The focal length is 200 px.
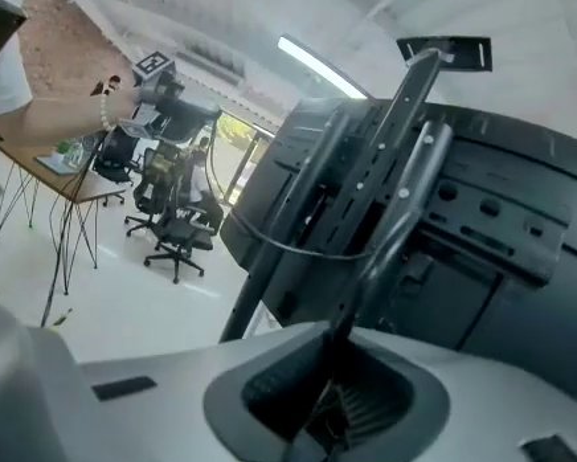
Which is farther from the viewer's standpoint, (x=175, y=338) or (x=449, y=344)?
(x=175, y=338)

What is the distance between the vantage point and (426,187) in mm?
232

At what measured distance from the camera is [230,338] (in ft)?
1.506

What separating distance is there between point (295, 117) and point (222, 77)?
3.635 metres

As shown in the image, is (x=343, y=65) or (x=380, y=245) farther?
(x=343, y=65)

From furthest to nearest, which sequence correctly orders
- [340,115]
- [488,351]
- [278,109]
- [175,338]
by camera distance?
[278,109], [175,338], [340,115], [488,351]

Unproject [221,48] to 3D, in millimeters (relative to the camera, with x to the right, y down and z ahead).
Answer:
(-1289, -3011, 2663)

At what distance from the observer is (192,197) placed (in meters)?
2.439

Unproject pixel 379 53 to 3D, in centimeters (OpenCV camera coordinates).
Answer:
(80.7, -177.4, 142.4)

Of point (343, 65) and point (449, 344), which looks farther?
point (343, 65)

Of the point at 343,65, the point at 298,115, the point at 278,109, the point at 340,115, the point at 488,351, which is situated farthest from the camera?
the point at 278,109

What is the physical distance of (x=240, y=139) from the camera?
4845 mm

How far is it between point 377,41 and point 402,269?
2.171 meters

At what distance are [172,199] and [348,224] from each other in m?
2.186

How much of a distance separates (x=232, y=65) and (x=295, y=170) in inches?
159.07

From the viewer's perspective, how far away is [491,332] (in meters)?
0.201

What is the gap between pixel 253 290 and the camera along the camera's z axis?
0.439 m

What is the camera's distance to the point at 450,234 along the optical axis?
227mm

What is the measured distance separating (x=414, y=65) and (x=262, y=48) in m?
2.982

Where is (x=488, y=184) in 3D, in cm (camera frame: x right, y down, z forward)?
(28.8, -6.7, 19.6)

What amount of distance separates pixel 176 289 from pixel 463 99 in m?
3.451

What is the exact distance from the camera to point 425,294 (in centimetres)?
29.5

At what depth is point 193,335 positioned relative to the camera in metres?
1.516
